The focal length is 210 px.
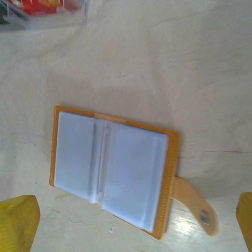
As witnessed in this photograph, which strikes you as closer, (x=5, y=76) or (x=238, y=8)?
(x=238, y=8)

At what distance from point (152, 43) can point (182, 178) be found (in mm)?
125

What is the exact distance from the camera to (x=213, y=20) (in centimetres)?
16.1

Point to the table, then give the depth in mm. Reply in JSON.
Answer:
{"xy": [222, 77], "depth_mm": 161}

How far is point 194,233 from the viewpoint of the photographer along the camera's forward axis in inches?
7.21

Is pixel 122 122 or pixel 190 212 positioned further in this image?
pixel 122 122

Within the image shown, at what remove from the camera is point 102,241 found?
0.244 meters

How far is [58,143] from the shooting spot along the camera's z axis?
0.858 feet

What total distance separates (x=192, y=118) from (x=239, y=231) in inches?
3.84

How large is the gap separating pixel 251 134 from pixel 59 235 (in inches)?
10.59

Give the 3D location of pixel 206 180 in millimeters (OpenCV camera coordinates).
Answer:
(68, 46, 174)

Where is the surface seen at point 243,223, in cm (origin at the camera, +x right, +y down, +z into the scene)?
(5.0, 4.2, 8.7)

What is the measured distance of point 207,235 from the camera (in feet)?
0.580

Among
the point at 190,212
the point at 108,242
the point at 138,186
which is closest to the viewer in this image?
the point at 190,212

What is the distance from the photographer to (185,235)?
0.617 feet

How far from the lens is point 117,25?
0.688ft

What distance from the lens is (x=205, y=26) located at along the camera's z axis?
0.165 meters

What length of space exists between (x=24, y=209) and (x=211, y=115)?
144mm
